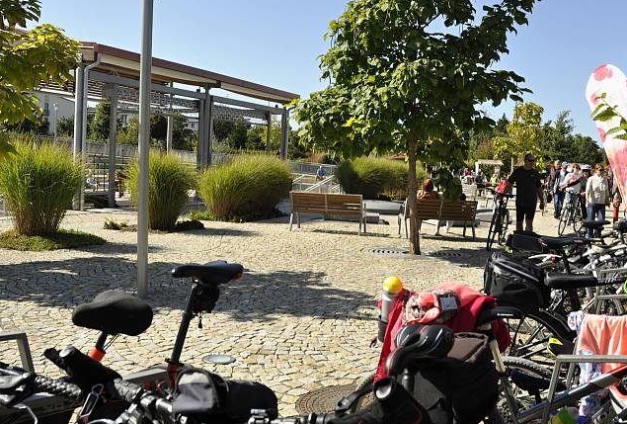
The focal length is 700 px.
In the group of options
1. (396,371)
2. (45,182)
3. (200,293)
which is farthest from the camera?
(45,182)

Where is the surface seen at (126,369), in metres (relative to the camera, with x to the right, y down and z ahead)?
(-1.42, 1.20, 5.39)

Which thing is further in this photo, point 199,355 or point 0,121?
point 0,121

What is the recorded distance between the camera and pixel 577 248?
20.9 feet

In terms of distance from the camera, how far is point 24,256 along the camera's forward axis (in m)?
10.9

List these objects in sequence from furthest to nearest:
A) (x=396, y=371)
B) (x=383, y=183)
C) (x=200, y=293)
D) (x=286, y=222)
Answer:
1. (x=383, y=183)
2. (x=286, y=222)
3. (x=200, y=293)
4. (x=396, y=371)

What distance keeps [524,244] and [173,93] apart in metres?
19.8

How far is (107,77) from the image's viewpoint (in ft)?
66.8

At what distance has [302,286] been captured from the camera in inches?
363

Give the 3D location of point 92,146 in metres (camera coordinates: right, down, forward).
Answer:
(-9.66, -2.85, 31.11)

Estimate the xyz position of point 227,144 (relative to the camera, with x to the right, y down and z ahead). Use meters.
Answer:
(-7.55, -5.92, 62.23)

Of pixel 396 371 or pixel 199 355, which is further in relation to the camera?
pixel 199 355

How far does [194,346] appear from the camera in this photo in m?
6.21

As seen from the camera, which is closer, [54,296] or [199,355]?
[199,355]

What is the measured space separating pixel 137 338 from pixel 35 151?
763 centimetres

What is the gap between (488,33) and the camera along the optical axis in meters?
11.4

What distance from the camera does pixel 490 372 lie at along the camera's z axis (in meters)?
2.32

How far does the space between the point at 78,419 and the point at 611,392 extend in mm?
2049

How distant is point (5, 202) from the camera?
12363 mm

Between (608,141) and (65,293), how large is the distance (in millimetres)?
7009

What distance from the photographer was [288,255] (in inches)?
469

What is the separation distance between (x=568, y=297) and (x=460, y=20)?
24.8 feet

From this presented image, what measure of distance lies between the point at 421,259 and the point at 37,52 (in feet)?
22.3
